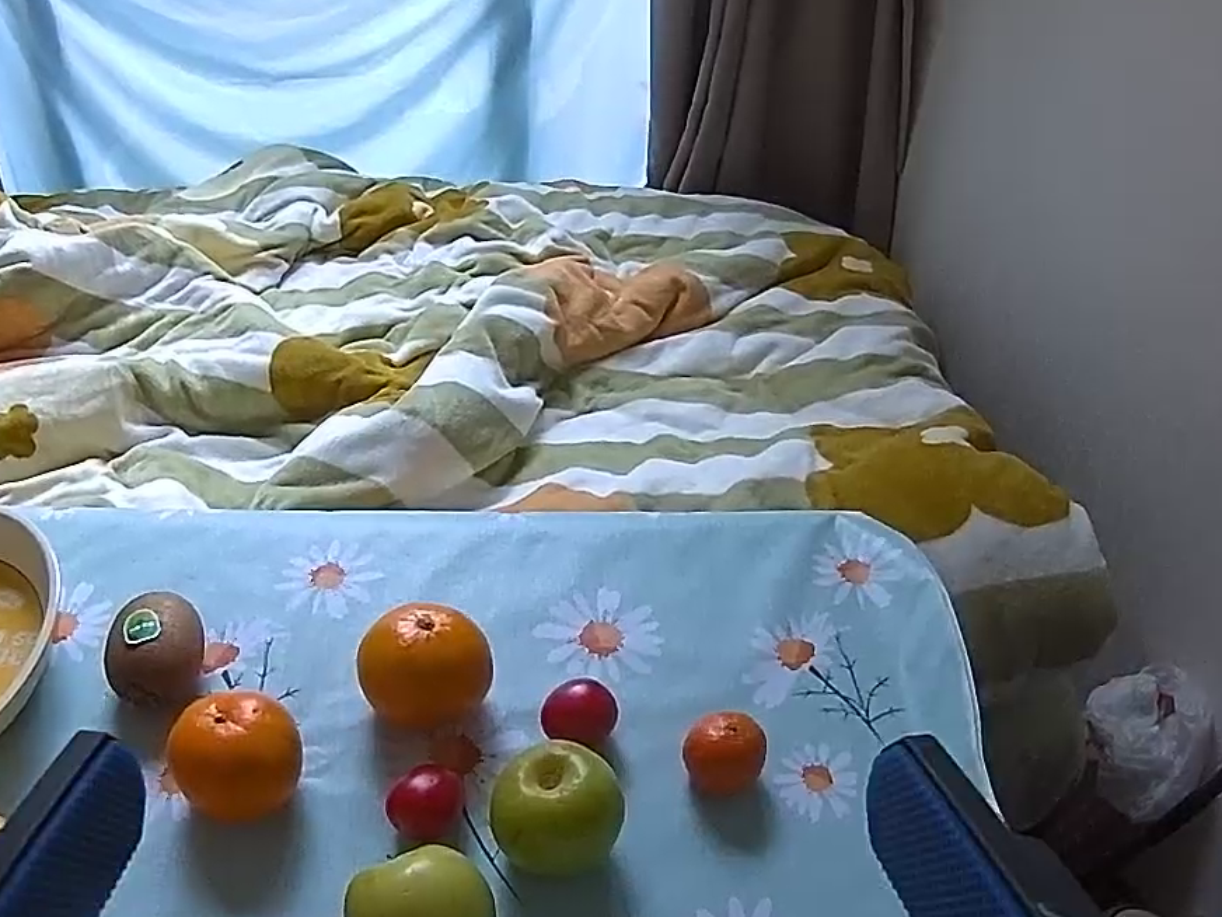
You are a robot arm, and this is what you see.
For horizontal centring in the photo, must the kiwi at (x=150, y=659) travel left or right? right
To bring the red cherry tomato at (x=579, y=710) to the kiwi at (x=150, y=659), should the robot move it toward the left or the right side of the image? left
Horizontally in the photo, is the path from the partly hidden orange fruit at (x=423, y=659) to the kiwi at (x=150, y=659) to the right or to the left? left
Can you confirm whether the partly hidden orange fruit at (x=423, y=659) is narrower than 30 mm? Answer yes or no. no
